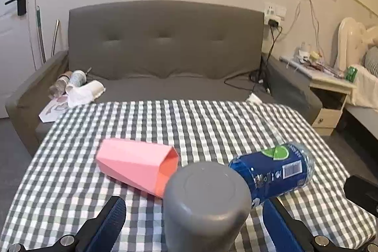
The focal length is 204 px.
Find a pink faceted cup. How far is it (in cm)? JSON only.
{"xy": [139, 167], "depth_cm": 22.2}
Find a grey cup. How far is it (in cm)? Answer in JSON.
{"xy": [206, 216], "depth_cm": 12.8}
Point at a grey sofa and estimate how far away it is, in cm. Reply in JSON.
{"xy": [165, 58], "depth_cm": 104.1}
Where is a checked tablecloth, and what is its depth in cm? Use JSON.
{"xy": [148, 133], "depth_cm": 35.3}
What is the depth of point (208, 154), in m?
0.33
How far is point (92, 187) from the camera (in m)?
0.25
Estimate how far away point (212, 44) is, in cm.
103.7
